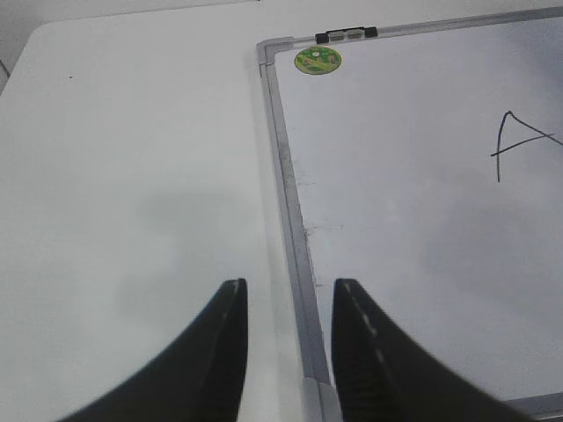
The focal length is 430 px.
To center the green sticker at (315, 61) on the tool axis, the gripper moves 3.4 centimeters right and 4.1 centimeters up.
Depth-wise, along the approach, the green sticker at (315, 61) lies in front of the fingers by 43.8 centimeters.
